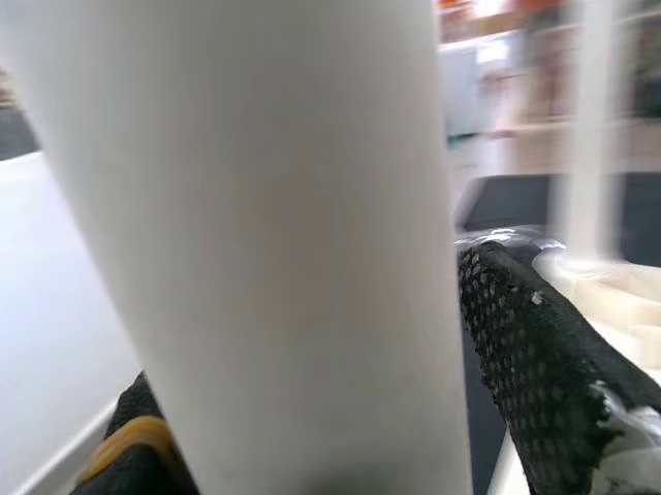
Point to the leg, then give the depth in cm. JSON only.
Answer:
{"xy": [258, 236], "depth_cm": 5.6}

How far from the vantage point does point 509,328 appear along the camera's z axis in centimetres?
7.0

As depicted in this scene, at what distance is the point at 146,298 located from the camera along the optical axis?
62 millimetres

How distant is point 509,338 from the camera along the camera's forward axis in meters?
0.07

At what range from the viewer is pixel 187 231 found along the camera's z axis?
5.6 centimetres

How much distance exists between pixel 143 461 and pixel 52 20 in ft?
0.19

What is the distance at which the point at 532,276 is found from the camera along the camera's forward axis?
7.4cm

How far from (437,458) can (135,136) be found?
2.49 inches

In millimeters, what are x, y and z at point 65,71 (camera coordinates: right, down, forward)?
(-32, -20, 50)

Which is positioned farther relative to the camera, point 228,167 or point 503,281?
point 503,281

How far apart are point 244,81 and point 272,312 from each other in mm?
31

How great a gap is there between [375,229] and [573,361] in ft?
0.11

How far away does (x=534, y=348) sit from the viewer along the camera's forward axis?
0.06 metres

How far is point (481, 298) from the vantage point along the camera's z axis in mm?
78

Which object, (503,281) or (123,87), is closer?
(123,87)

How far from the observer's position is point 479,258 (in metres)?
0.08

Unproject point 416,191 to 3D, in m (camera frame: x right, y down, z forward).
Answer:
(0.012, -0.007, 0.062)
